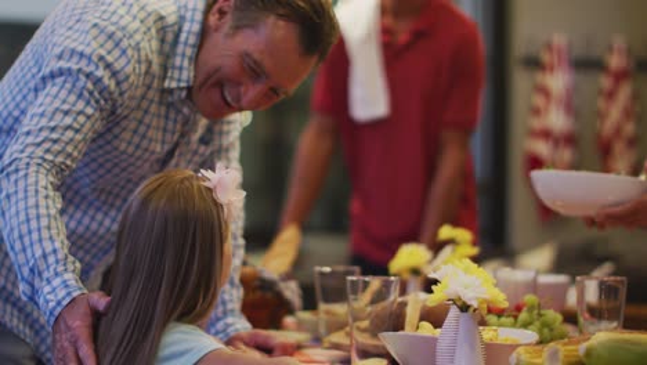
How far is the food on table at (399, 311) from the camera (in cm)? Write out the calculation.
Edge pixels: (383, 331), (449, 305)
Real size ≈ 11.9 cm
Size in pixels = √((449 − 383)² + (331 − 305)²) = 71 px
Focal length ≈ 2060 px
Depth = focal length × real size / size in pixels = 2060 × 11.9 / 71 = 345.3 cm
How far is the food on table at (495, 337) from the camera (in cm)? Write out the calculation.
Edge pixels: (480, 336), (518, 339)
Real size ≈ 6.3 cm
Size in pixels = √((518 − 480)² + (339 − 336)²) = 38 px
Depth = focal length × real size / size in pixels = 2060 × 6.3 / 38 = 341.5 cm
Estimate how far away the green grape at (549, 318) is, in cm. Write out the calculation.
Edge pixels: (539, 318), (562, 318)
Real size ≈ 4.0 cm
Size in pixels = 562 − 539 = 23 px
Depth = focal length × real size / size in pixels = 2060 × 4.0 / 23 = 358.3 cm
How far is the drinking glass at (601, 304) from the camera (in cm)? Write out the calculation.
Edge pixels: (591, 276), (591, 333)
Real size ≈ 10.3 cm
Size in pixels = 333 − 276 = 57 px
Depth = focal length × real size / size in pixels = 2060 × 10.3 / 57 = 372.2 cm
